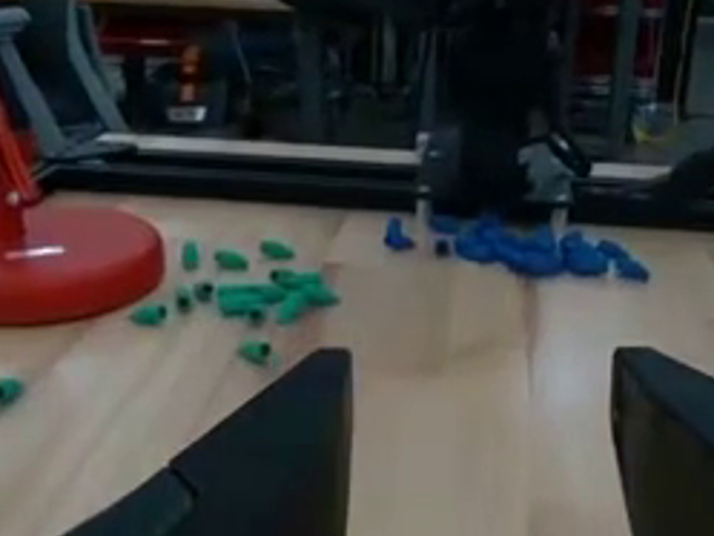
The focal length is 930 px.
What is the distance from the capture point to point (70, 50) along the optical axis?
2.30m

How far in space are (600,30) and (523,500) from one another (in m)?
3.17

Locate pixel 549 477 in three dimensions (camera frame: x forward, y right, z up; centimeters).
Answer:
(42.2, 8.8, -9.5)

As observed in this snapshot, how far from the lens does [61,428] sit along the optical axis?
1.502ft

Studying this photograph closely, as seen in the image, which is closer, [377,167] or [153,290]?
[153,290]

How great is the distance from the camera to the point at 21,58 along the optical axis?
2347 mm

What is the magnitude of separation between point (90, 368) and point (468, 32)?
0.36 metres

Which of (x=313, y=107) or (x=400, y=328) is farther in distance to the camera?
(x=313, y=107)

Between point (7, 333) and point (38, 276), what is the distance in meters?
0.04

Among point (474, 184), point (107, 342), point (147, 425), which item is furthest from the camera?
point (474, 184)

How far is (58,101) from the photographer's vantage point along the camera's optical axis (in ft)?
7.76

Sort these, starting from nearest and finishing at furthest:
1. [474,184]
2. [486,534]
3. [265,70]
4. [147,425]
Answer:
[486,534] → [147,425] → [474,184] → [265,70]

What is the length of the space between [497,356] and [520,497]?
131mm

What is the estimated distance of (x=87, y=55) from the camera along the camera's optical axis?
7.859 feet

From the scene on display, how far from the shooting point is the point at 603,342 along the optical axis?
54.5 cm

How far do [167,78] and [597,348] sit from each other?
7.870ft

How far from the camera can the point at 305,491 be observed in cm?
7.6

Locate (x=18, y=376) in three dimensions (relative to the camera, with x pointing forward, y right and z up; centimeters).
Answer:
(50.5, -17.8, -5.7)

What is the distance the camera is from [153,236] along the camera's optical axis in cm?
62.9

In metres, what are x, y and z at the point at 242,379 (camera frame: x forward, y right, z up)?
(0.503, -0.060, -0.059)

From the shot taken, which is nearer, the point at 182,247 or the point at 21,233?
the point at 21,233

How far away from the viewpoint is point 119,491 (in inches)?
16.20

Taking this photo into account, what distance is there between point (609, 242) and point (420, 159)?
0.19m
